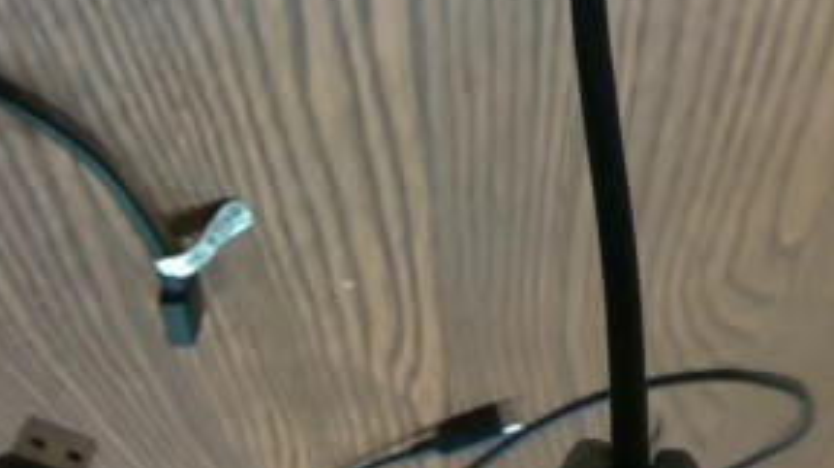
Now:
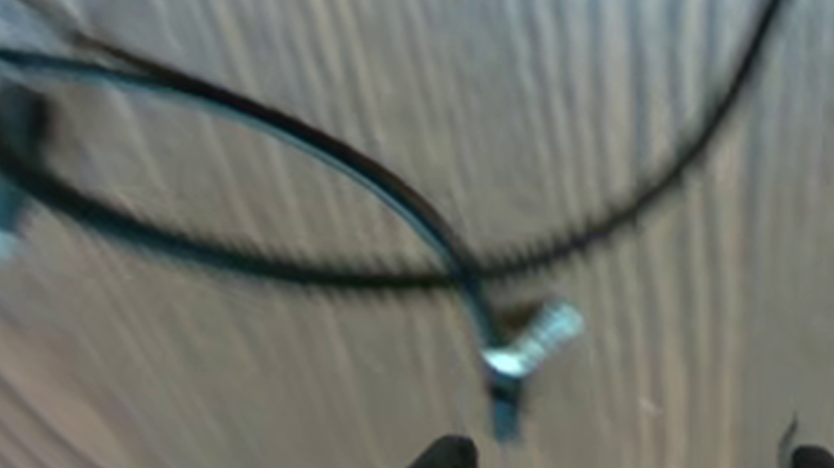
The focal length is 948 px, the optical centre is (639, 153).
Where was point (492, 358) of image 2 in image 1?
[160, 264]
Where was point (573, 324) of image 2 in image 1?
[247, 220]
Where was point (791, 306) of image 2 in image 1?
[474, 176]
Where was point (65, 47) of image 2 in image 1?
out of view
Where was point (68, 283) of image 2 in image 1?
out of view
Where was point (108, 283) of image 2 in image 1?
out of view
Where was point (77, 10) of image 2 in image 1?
out of view
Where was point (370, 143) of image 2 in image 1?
out of view
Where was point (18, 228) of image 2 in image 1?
out of view
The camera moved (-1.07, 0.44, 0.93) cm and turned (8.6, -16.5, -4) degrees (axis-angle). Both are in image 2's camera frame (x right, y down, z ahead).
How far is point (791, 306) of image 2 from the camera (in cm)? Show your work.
Same point in image 1: (474, 176)
Lens distortion: small
Without the rotation = (474, 176) rotated by (-8.6, 16.5, 4) degrees = (743, 318)
Disparity in x = 743 - 791 = -48 px
Pixels from centre = 743 - 639 = 104 px
Depth = (focal length * move right - pixels from centre * move ahead) / disparity = (948 * (-1.07) - 104 * 0.93) / (-48) = (-1014.36 - 96.72) / (-48) = -1111.08 / (-48) = 23.1 cm
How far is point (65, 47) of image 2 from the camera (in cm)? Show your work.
Same point in image 1: out of view, so can't triangulate
Estimated depth ~ 16.1 cm
